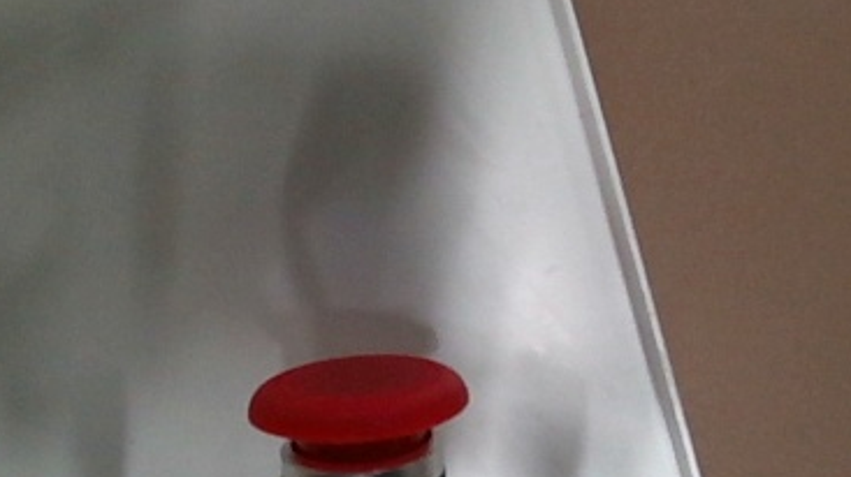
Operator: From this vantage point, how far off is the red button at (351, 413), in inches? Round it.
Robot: 6 in
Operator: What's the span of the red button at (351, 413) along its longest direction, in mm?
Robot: 37 mm
